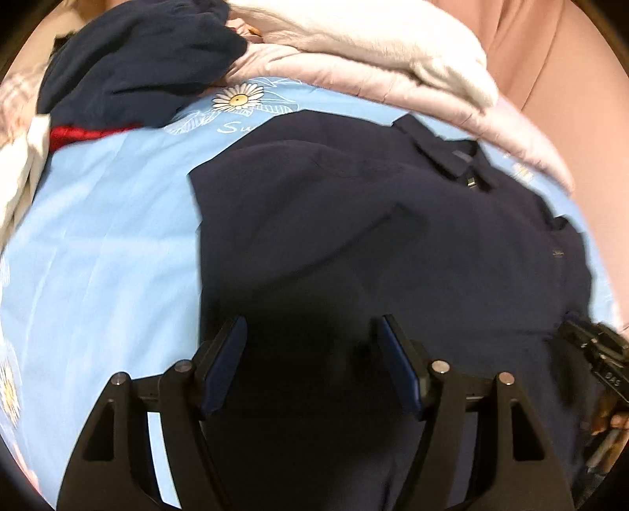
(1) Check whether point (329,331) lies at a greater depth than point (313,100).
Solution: No
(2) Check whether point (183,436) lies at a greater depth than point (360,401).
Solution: No
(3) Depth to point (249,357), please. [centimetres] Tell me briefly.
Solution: Roughly 11.1 cm.
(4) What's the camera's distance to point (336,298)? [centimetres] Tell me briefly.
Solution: It's about 12.8 cm away.
